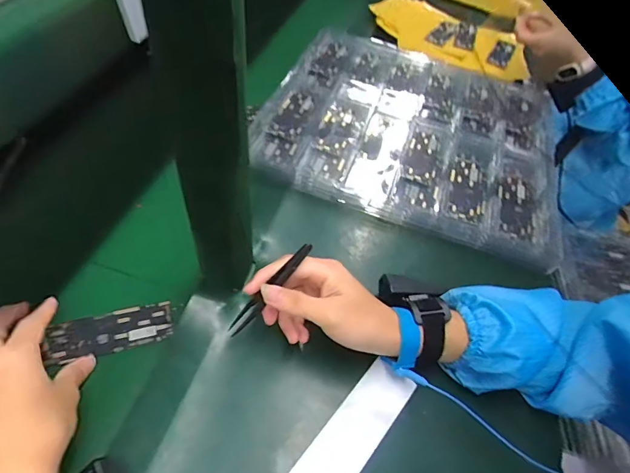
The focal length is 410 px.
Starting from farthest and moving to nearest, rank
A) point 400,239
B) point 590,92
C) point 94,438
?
point 590,92 > point 400,239 > point 94,438

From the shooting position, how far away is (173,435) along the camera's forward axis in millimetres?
355

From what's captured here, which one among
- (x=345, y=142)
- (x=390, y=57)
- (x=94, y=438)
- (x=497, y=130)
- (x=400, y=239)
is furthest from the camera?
(x=390, y=57)

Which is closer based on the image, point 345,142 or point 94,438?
point 94,438

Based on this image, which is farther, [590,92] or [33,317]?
[590,92]

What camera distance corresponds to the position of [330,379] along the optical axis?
0.403m

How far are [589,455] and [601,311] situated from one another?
33.1 cm

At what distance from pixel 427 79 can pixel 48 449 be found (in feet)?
2.423

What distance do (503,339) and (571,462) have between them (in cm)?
37.8

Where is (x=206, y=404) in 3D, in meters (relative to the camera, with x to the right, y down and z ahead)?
(-0.099, 0.153, 0.374)

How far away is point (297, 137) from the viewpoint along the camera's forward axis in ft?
1.941

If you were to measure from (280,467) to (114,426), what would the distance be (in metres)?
0.147

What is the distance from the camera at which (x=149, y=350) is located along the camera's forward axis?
0.402m

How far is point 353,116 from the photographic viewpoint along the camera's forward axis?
635 millimetres

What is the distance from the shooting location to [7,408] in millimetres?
283

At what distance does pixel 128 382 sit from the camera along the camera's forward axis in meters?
0.382

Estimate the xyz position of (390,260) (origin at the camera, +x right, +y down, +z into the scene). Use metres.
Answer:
(0.095, 0.030, 0.513)

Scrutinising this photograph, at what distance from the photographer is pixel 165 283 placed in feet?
1.483

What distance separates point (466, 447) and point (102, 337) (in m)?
0.366

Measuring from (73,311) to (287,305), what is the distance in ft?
0.756

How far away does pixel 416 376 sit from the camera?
380mm

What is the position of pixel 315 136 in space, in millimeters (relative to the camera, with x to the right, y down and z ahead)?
(0, -146, 595)

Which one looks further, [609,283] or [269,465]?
[609,283]
